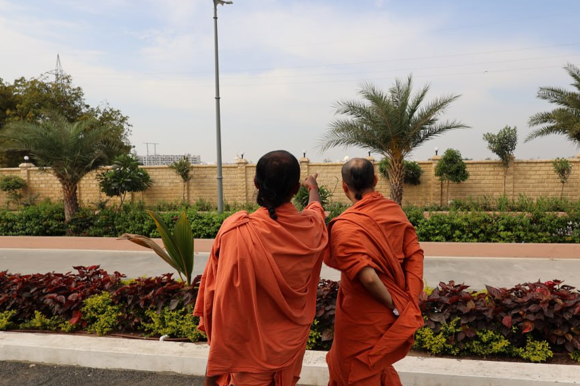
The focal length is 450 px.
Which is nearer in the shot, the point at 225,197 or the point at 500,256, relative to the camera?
the point at 500,256

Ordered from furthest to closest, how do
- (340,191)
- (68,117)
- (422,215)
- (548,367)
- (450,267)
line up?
(68,117), (340,191), (422,215), (450,267), (548,367)

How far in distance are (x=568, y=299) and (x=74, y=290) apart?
3.94 metres

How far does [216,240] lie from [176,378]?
1886 mm

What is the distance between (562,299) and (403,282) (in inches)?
67.8

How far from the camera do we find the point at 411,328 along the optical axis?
6.76ft

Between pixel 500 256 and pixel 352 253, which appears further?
pixel 500 256

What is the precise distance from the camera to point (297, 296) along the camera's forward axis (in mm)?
1778

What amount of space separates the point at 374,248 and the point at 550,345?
6.12 ft

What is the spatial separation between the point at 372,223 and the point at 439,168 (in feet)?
52.4

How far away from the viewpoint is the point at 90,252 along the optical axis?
963 cm

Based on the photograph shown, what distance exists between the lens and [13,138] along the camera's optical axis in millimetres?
11862

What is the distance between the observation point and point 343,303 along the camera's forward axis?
2.19 meters

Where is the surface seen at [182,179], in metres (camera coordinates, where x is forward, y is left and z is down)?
(20.49, 4.74, -0.56)

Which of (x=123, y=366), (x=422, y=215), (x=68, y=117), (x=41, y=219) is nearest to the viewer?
(x=123, y=366)

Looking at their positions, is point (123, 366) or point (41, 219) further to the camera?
point (41, 219)

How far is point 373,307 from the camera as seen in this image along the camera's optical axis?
210 centimetres

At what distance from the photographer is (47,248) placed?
10.2 meters

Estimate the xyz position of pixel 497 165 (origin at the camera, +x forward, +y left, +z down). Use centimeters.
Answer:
(1737, -825, -108)

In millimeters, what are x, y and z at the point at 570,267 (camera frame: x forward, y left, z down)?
(6849, -4480, 1198)

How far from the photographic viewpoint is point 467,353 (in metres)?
3.05

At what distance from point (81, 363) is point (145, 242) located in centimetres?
100

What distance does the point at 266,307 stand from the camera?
1.72m
